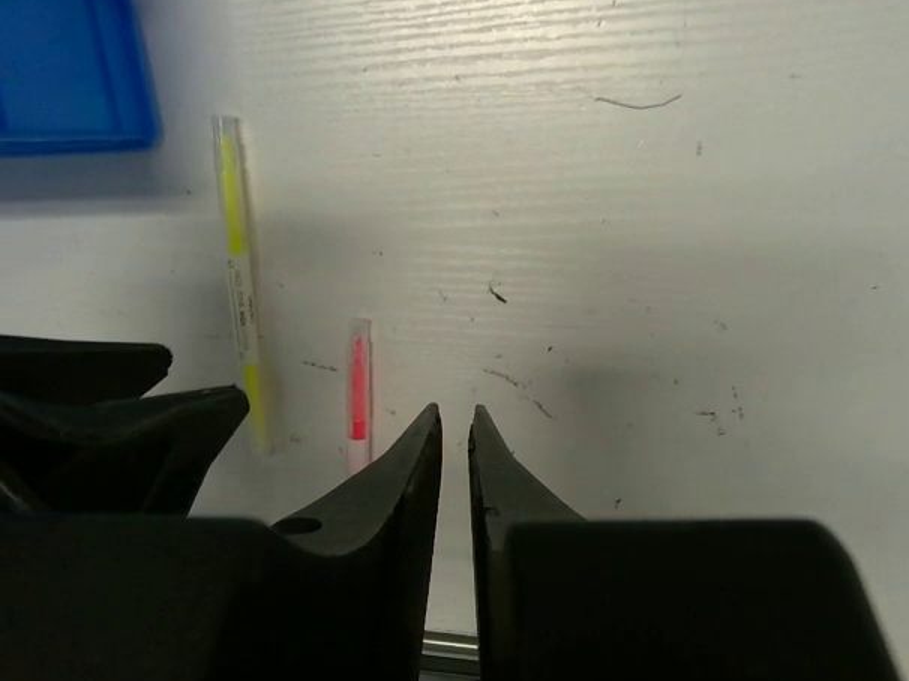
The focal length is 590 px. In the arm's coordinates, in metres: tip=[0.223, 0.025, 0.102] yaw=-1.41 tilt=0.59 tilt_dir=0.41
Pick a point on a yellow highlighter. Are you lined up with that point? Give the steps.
Yellow highlighter: at (231, 180)
Spot straight below the gripper: (503, 321)
Error right in the picture: about -0.111 m
Error up in the picture: about 0.053 m
Picture right, in the arm's axes = (cos(yaw), sin(yaw)) = (cos(-1.41), sin(-1.41)) = (0.160, -0.987)
Picture up, in the arm's axes = (-sin(yaw), cos(yaw)) = (0.987, 0.160)
Move = error right * picture right + error up * picture up = -0.111 * (0.160, -0.987) + 0.053 * (0.987, 0.160) = (0.035, 0.118) m
New position = tip + move = (0.223, 0.025) + (0.035, 0.118) = (0.258, 0.143) m
Length of the move = sqrt(0.035^2 + 0.118^2) = 0.123 m
Lined up (within 0.02 m)? 0.123 >= 0.02, so no
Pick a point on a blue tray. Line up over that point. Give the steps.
Blue tray: at (75, 72)
Spot straight below the gripper: (503, 321)
Error right in the picture: about -0.141 m
Error up in the picture: about 0.090 m
Picture right, in the arm's axes = (cos(yaw), sin(yaw)) = (cos(-1.41), sin(-1.41)) = (0.160, -0.987)
Picture up, in the arm's axes = (-sin(yaw), cos(yaw)) = (0.987, 0.160)
Move = error right * picture right + error up * picture up = -0.141 * (0.160, -0.987) + 0.090 * (0.987, 0.160) = (0.066, 0.154) m
New position = tip + move = (0.223, 0.025) + (0.066, 0.154) = (0.289, 0.179) m
Length of the move = sqrt(0.066^2 + 0.154^2) = 0.168 m
Lined up before moving (within 0.02 m)? 0.168 >= 0.02, so no
